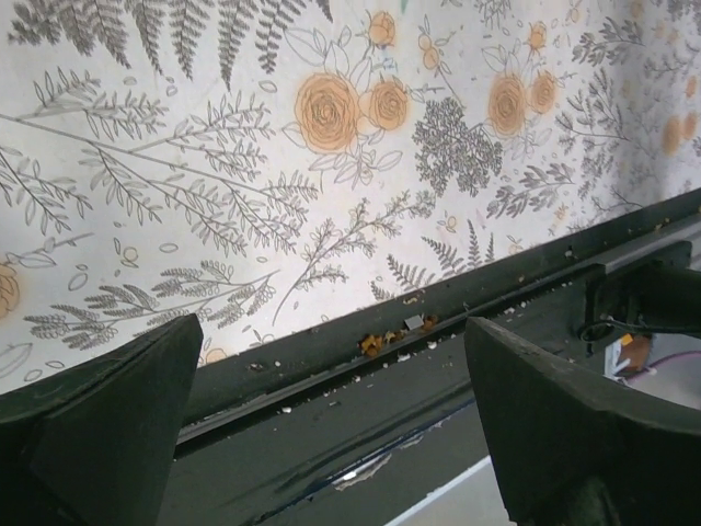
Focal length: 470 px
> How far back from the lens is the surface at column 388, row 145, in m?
0.273
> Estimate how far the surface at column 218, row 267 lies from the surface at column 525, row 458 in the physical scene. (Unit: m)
0.166
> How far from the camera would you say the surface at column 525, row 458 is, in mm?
102
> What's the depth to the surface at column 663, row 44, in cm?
43.5
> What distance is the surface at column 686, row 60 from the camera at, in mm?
466
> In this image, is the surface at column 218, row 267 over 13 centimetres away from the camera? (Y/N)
Y.
